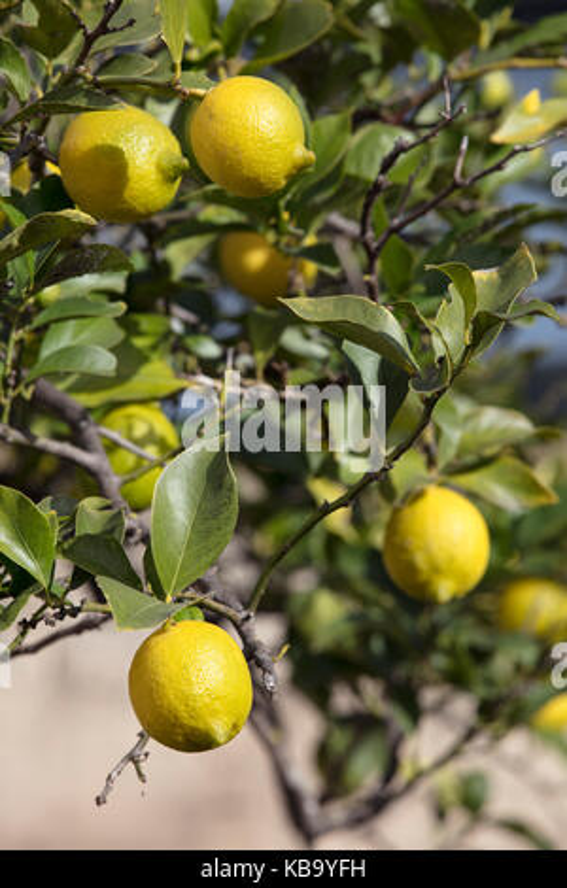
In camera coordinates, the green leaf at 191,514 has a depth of 823 mm.
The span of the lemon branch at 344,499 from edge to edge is 6 mm.
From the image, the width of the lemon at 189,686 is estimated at 63 mm.
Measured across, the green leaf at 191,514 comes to 45 mm.
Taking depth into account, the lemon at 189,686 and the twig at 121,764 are 56 mm apart.
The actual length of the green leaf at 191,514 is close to 89 mm.
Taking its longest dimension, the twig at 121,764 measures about 46 mm.
